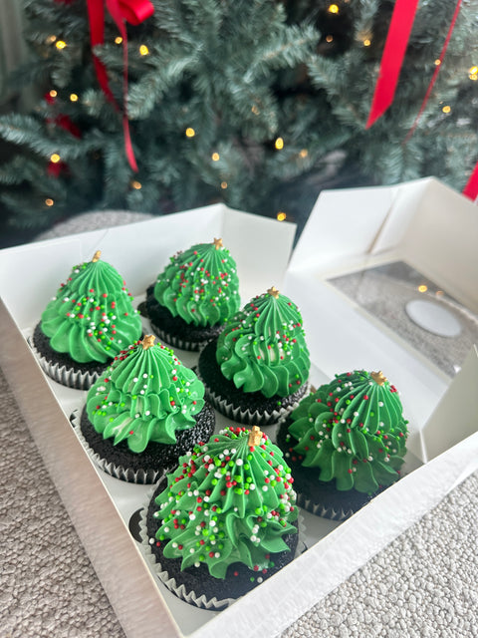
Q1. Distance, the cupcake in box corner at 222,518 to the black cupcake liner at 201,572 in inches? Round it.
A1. 1in

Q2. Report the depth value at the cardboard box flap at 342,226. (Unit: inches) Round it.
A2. 24in

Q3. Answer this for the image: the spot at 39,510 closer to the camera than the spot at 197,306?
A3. yes

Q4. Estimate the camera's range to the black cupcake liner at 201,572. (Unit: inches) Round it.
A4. 14in

